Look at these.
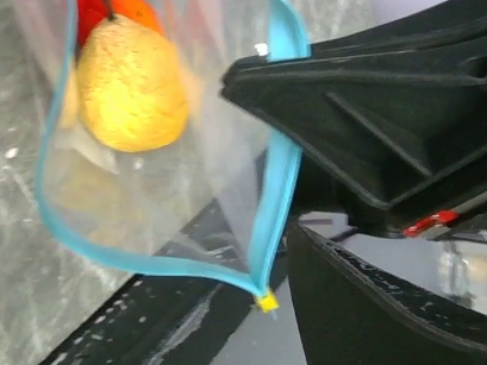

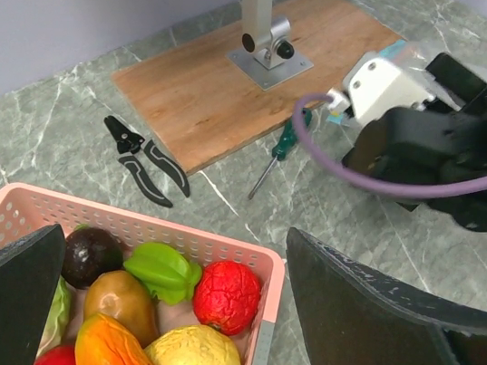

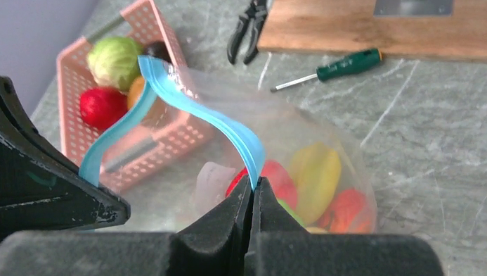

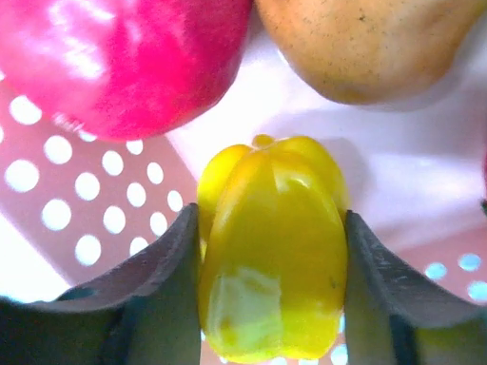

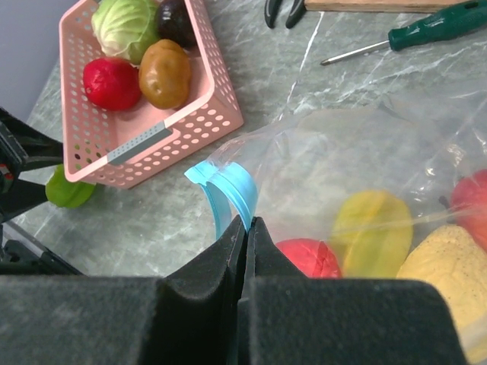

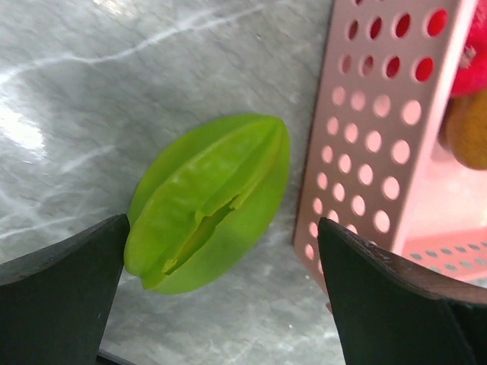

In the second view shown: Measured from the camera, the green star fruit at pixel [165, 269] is 14.0 inches away.
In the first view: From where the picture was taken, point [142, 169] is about 15.7 inches away.
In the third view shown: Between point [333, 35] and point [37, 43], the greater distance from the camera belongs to point [37, 43].
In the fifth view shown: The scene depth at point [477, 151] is 10.6 inches.
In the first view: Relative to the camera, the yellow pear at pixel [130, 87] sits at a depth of 10.8 inches.
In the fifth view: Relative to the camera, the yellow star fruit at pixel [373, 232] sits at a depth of 9.9 inches.
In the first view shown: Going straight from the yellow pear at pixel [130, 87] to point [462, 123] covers 6.4 inches.
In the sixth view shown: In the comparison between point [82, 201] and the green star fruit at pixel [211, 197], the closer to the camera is the green star fruit at pixel [211, 197].
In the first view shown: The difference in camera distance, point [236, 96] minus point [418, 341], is 4.2 inches.
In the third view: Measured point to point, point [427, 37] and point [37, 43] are 31.3 inches apart.
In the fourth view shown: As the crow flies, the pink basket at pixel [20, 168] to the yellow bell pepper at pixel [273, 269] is 3.2 inches.
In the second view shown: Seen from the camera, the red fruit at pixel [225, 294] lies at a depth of 13.9 inches.
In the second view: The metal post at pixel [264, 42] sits 21.8 inches from the camera.
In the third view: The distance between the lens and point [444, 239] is 11.8 inches.
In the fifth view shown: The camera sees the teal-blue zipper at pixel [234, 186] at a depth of 5.1 inches.
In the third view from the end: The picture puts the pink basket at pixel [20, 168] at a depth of 5.1 inches.
